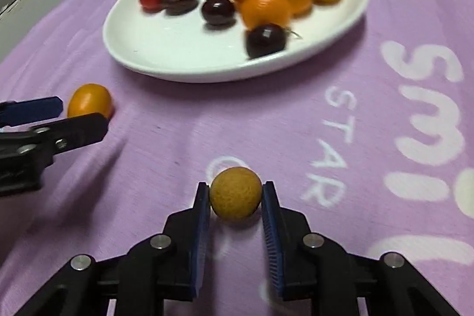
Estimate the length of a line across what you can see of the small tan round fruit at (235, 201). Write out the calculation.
Actual size ~ 2.5 cm
Endpoints: (235, 167), (235, 221)
Size in the image = 221 - 167 = 54 px
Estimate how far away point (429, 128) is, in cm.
13.9
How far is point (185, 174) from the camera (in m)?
0.157
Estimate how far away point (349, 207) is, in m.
0.126
